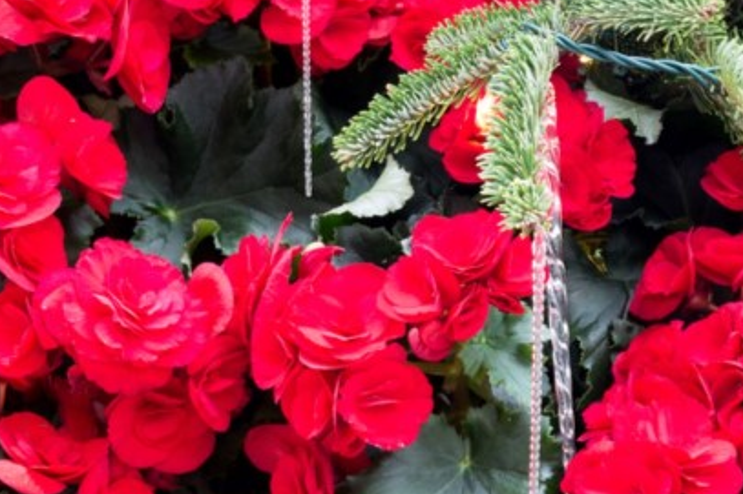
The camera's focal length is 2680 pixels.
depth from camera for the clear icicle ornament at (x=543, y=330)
0.973 m
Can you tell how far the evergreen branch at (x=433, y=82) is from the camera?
0.968 m
